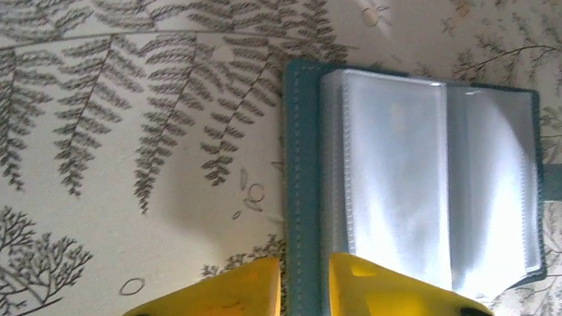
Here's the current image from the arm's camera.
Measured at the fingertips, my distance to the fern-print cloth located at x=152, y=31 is 3.2 inches.
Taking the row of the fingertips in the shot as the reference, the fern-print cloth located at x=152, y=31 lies above it.
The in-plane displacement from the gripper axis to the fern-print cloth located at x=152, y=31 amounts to 1.8 inches to the left and 2.1 inches up.
